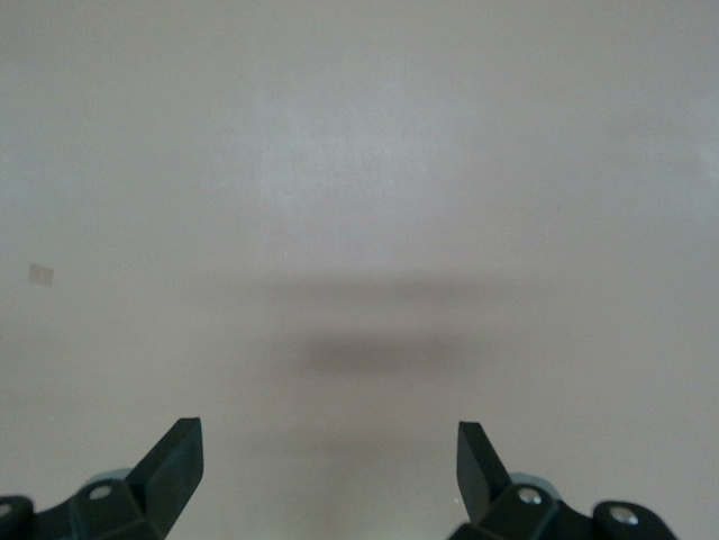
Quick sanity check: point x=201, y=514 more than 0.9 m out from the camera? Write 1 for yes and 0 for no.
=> 0
